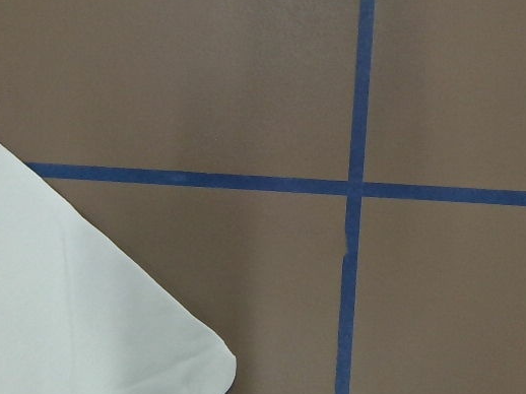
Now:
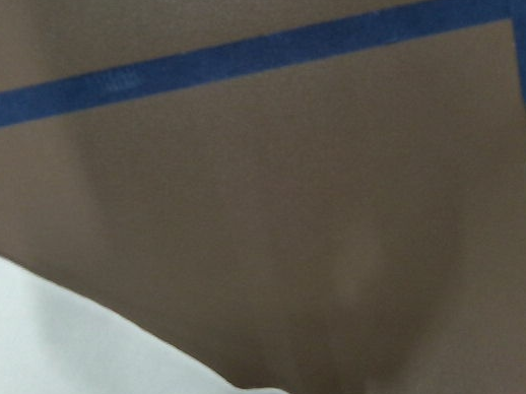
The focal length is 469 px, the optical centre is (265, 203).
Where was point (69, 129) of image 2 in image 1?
[147, 191]
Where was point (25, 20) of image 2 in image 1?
[144, 142]
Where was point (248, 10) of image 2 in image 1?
[236, 163]
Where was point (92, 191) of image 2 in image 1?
[149, 219]
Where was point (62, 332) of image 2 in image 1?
[115, 278]
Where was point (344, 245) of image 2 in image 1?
[251, 274]
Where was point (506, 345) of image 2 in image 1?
[314, 343]
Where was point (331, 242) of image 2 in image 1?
[246, 271]
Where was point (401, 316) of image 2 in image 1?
[269, 314]
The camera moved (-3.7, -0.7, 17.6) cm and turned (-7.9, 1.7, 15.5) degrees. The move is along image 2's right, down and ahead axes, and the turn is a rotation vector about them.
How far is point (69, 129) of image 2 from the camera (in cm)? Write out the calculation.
Match in image 1: (147, 191)
Lens distortion: small
Without the rotation = (147, 191) rotated by (7.9, -1.7, -15.5) degrees = (124, 161)
Parallax in x = 124 - 69 = 55 px
Pixels from centre = 124 - 265 = -141 px
Depth = (focal length * move right - pixels from centre * move ahead) / parallax = (469 * (-3.7) - (-141) * 17.6) / 55 = (-1735.3 - (-2481.6)) / 55 = 746.3 / 55 = 13.6 cm
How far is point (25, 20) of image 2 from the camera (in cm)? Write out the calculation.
Match in image 1: (144, 142)
Lens distortion: small
Without the rotation = (144, 142) rotated by (7.9, -1.7, -15.5) degrees = (105, 113)
Parallax in y = 113 - 20 = 93 px
Pixels from centre = 113 - 203 = -90 px
Depth = (focal length * move down - pixels from centre * move ahead) / parallax = (469 * (-0.7) - (-90) * 17.6) / 93 = (-328.3 - (-1584)) / 93 = 1255.7 / 93 = 13.5 cm
